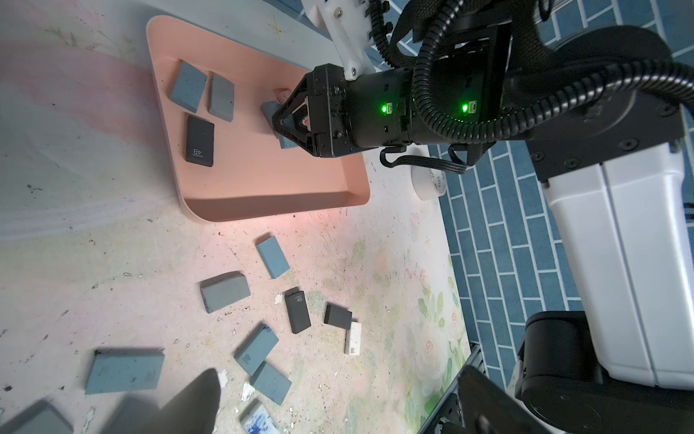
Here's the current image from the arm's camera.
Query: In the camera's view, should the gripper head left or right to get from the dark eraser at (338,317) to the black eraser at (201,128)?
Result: left
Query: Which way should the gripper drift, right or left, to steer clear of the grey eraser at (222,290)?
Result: right
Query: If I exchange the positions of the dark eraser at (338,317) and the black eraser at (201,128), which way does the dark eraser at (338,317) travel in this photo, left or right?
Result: left
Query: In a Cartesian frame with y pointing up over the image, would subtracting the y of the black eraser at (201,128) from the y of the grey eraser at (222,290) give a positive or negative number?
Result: negative
